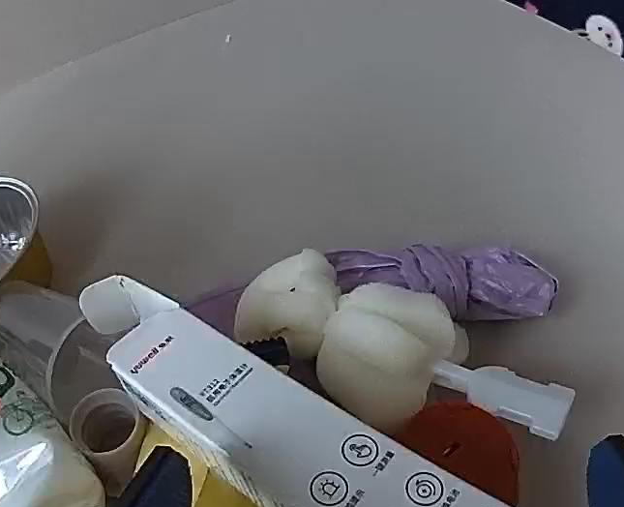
Depth reading at the purple bag near (456, 272)? Round it.
Answer: 21 centimeters
Depth to the long white box near (388, 487), please. Round it.
Answer: 12 centimeters
How far away does the point at (311, 60) sit from the point where this was shot? Round it.
Answer: 37 centimeters
Can you tell if the point at (111, 83) is more than 15 centimeters away from the camera?
Answer: Yes
Depth reading at the point at (601, 393)? Round it.
Answer: 19 centimeters
depth from camera for the point at (79, 475)
Round it.
Answer: 15 centimeters
When you look at this picture and think about how far things are from the camera, which would you say is nearer, the point at (38, 30) or the point at (600, 260)?
Answer: The point at (600, 260)
Looking at this photo, what's the depth of the point at (163, 238)? Round it.
Answer: 26 centimeters
